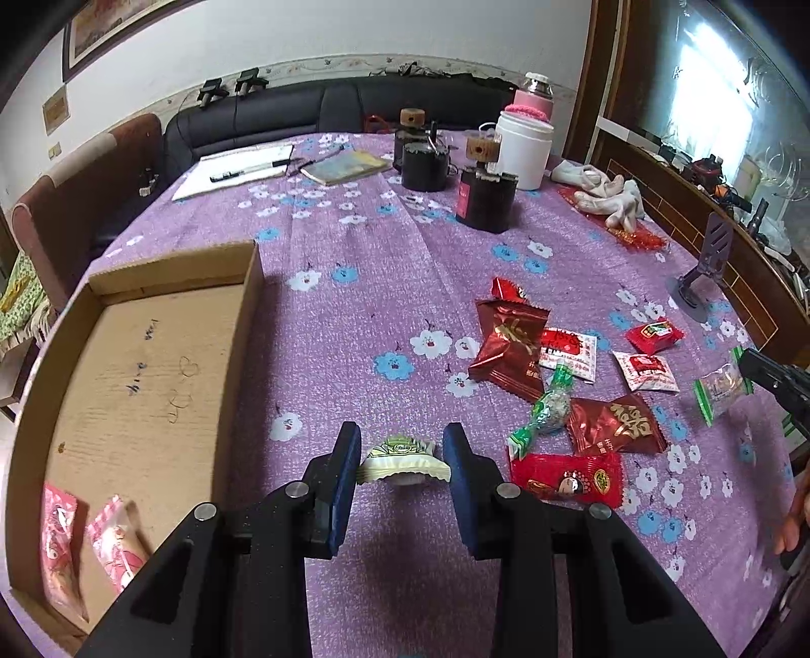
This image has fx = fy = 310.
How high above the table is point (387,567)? 0.0 centimetres
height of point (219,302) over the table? 0.0 centimetres
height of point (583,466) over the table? 2.3 centimetres
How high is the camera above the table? 15.8 centimetres
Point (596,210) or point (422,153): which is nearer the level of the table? point (596,210)
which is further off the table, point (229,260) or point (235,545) point (235,545)
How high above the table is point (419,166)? 3.1 centimetres
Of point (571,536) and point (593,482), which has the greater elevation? point (571,536)
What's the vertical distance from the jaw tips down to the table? 3.3 centimetres
